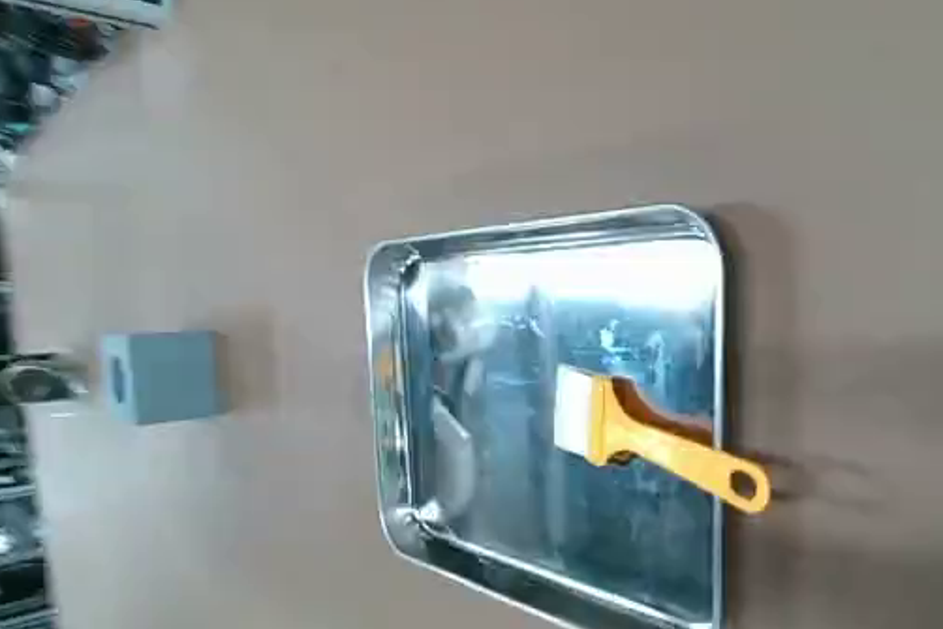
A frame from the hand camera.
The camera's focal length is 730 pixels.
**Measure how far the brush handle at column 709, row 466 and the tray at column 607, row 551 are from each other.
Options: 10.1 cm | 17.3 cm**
10.1 cm

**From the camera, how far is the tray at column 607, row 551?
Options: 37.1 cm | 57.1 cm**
37.1 cm

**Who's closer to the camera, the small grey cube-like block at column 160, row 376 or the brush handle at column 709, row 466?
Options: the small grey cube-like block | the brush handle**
the brush handle

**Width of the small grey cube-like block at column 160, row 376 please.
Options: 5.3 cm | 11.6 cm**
11.6 cm

